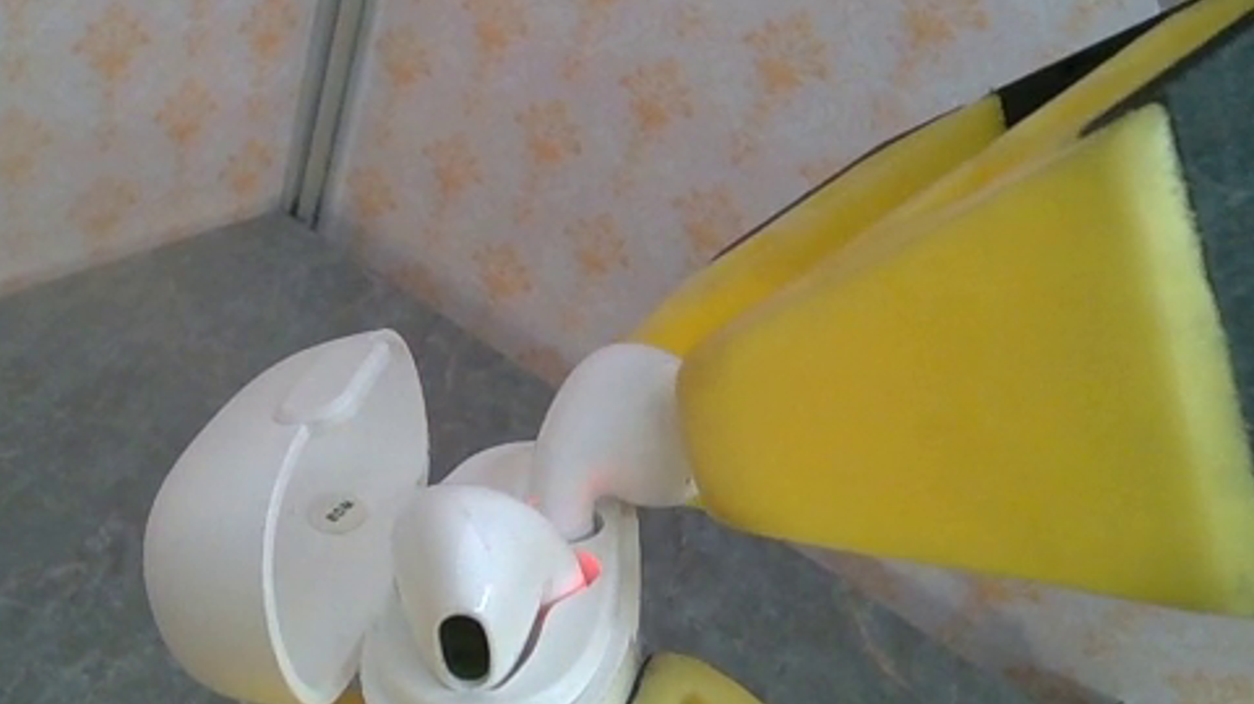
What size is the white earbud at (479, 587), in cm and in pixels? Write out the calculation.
True size ≈ 1.3 cm
Edges: (397, 521), (532, 631)
Size in pixels = √((532 - 397)² + (631 - 521)²) = 174 px
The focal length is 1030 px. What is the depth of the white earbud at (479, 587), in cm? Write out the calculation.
Distance = focal length · true size / size in pixels = 1030 · 1.3 / 174 = 7.7 cm
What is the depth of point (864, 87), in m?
0.637
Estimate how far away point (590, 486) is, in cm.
9.2
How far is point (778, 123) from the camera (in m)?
0.674
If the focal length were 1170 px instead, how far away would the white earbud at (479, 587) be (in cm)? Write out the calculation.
Distance = focal length · true size / size in pixels = 1170 · 1.3 / 174 = 8.7 cm
